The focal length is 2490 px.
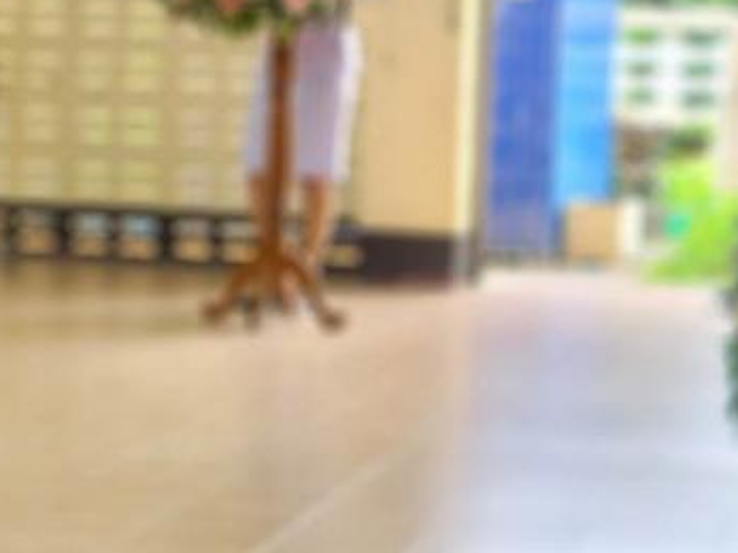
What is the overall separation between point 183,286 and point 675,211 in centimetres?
349

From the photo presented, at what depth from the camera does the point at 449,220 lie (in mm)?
10883

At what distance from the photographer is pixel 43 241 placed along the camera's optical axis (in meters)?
11.7

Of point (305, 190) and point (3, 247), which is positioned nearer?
point (305, 190)

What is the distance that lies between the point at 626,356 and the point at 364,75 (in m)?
2.43

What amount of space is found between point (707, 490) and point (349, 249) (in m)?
4.89

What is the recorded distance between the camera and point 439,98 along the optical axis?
35.5 ft

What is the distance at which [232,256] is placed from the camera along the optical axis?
453 inches

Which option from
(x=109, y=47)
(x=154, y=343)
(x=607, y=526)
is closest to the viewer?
(x=607, y=526)

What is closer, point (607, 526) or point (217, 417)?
point (607, 526)

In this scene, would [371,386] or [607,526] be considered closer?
[607,526]

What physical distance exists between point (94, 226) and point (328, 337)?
9.24ft

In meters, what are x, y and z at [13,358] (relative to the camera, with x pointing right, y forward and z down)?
(-1.19, 8.28, 0.27)

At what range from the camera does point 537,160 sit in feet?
39.7

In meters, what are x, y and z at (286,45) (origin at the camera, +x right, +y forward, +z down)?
(-0.30, 9.08, -0.84)

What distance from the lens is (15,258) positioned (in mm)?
11563

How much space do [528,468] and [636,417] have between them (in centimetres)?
103

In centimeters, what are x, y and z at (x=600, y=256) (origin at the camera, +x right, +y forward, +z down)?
(115, 1249, -10)

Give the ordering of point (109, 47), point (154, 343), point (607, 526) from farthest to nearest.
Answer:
point (109, 47), point (154, 343), point (607, 526)

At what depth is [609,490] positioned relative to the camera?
249 inches

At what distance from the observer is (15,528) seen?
5535 millimetres

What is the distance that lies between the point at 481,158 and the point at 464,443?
4341 millimetres

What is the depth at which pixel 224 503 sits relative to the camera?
593 centimetres
